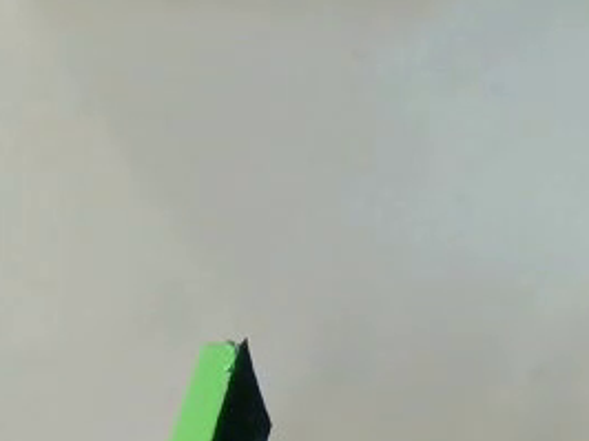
Prompt: In this picture, how far from the camera is the point at <483, 25>? (Unit: cm) No need to be exact. Just the number.
Response: 33

Prompt: In this picture, how far from the camera is the point at <514, 25>? (Unit: cm) No need to be exact. Just the number.
Response: 33

Prompt: In this picture, how far from the camera is the point at <446, 329>? (Unit: cm) No need to be exact. Just the number.
Response: 33

Prompt: In this picture, how far from the camera is the point at <319, 76>? (Unit: cm) No need to be exact. Just the number.
Response: 34

Prompt: In this picture, how far from the camera is the point at <505, 156>? (Unit: cm) No need to be exact. Just the number.
Response: 33

Prompt: In this picture, how far from the camera is the point at <379, 89>? (Unit: cm) No need to be exact. Just the number.
Response: 34

